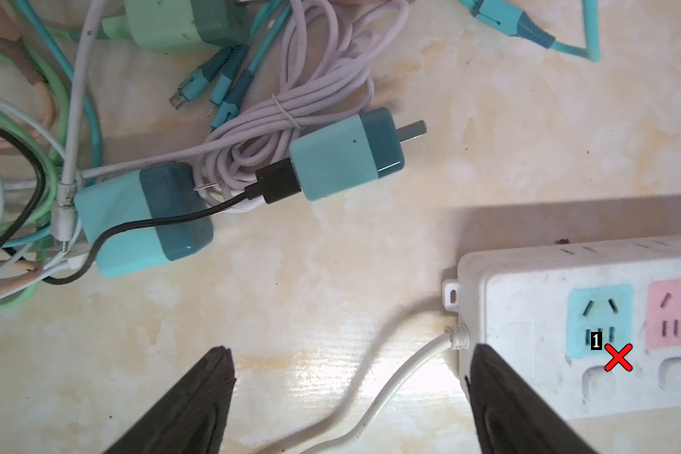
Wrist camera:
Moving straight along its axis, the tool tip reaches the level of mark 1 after 0.041 m.
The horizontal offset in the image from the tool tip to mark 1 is 0.138 m to the right.
